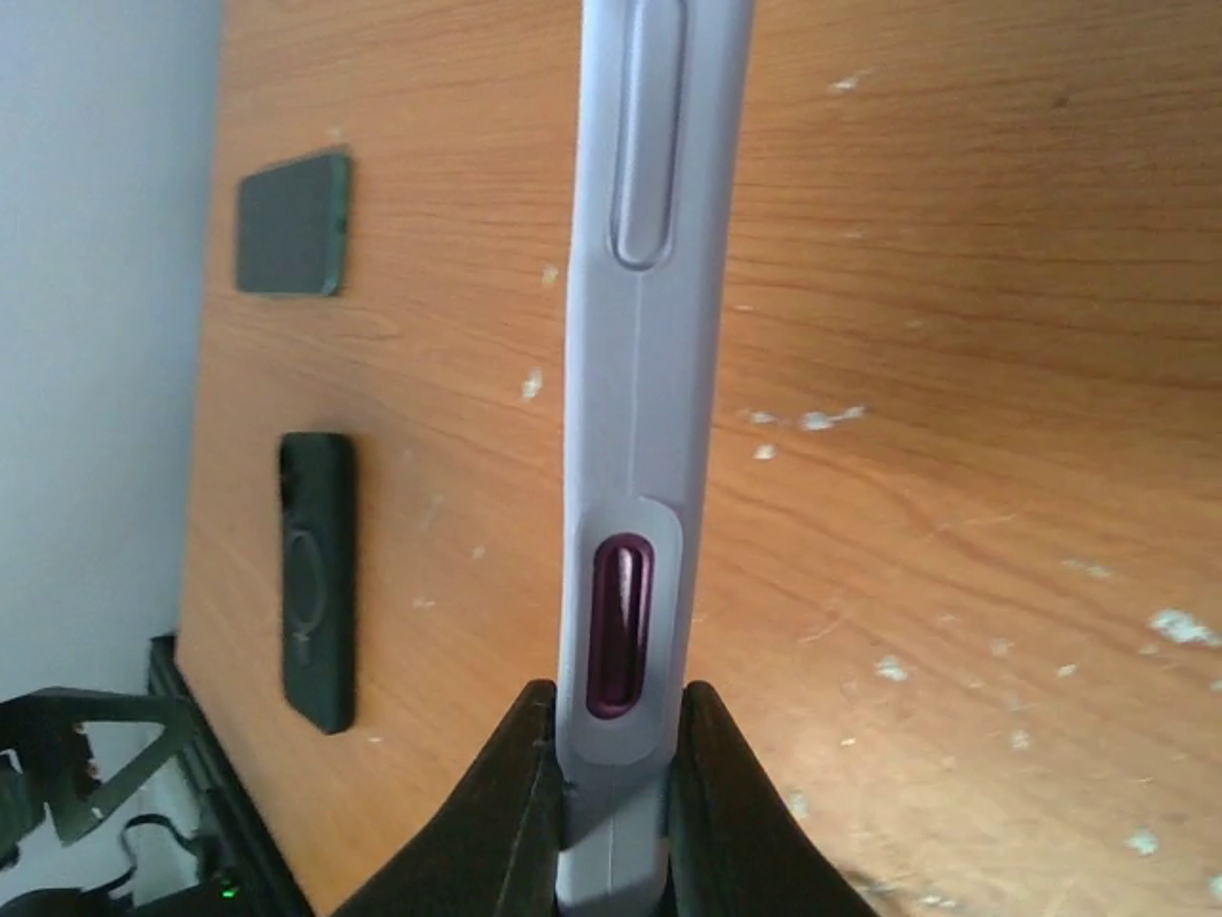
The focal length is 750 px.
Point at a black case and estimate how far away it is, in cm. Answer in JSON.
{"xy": [316, 579], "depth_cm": 37.4}
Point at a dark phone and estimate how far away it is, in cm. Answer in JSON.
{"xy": [293, 224], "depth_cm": 40.8}
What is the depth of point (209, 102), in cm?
59.6
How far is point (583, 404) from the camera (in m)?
0.063
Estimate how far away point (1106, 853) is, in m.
0.137
